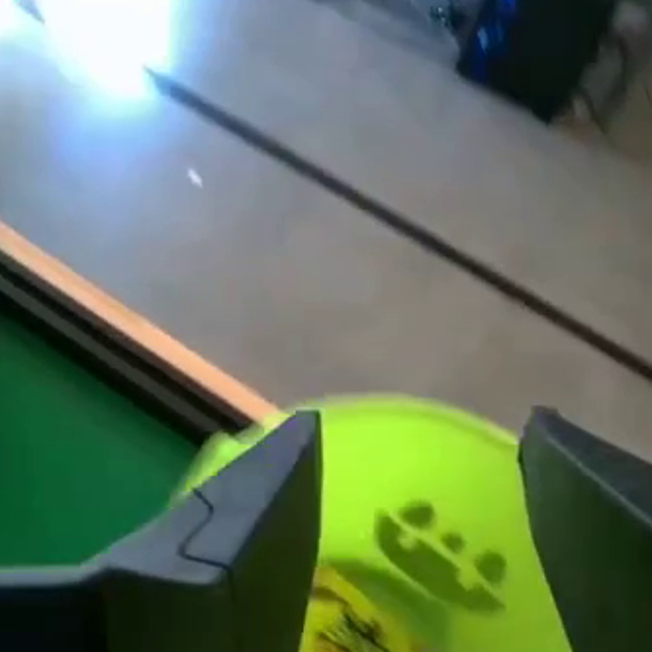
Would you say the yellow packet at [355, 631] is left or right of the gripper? From what I can see, left.
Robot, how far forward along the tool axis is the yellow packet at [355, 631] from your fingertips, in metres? Still 0.107 m.
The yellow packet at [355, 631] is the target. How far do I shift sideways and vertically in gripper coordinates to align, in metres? It's 0.016 m to the left and 0.156 m down in the gripper's frame.
